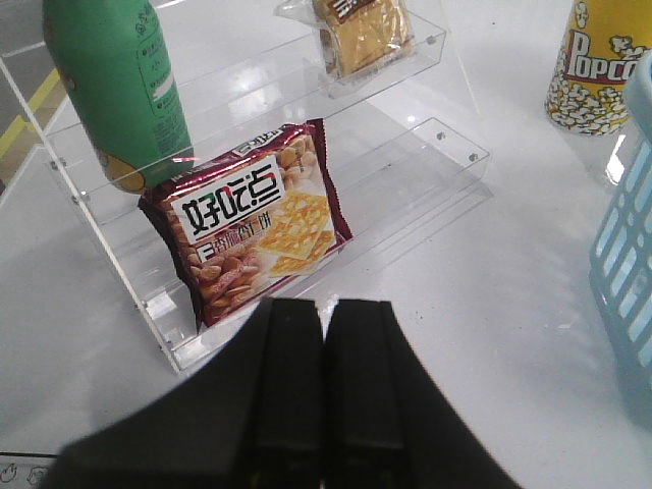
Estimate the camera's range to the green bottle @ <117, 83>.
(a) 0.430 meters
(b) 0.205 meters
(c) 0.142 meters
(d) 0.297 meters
d
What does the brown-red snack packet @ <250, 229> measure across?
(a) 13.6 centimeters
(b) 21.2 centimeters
a
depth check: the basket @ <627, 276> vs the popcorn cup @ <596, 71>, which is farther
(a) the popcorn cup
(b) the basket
a
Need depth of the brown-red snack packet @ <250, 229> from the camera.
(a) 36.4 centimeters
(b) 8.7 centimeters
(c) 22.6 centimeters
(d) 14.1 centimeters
a
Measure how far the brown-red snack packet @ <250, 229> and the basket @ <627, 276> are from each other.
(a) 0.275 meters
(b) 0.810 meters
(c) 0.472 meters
a
